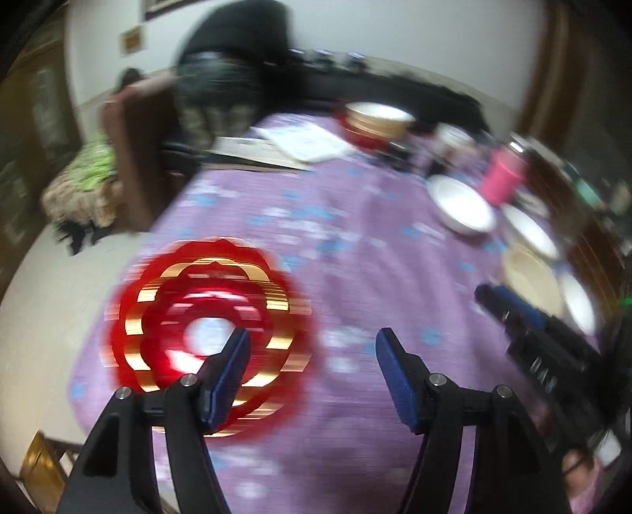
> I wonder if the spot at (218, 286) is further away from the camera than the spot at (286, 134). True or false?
False.
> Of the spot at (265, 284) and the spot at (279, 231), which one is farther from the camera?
The spot at (279, 231).
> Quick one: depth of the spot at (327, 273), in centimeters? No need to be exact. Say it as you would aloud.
Twenty-eight centimetres.
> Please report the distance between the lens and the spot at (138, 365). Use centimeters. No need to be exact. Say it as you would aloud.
Sixteen centimetres.
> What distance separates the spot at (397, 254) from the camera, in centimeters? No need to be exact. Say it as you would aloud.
Thirty-one centimetres.
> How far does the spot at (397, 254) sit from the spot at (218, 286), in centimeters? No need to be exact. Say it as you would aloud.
Twenty-three centimetres.
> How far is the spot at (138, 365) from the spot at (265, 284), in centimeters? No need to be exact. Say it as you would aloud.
Fifteen centimetres.
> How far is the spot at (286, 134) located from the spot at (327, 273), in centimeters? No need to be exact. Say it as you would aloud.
Forty centimetres.
